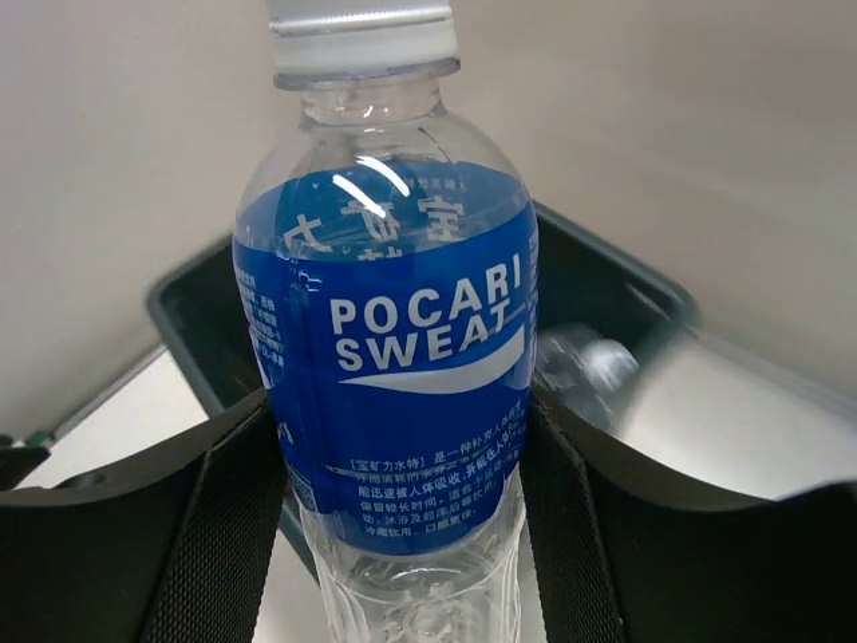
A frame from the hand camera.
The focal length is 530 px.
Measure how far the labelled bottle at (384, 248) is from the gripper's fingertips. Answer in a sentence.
From the fingertips, the distance to the labelled bottle at (384, 248) comes to 7.1 centimetres.
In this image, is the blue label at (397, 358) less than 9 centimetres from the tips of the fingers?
yes
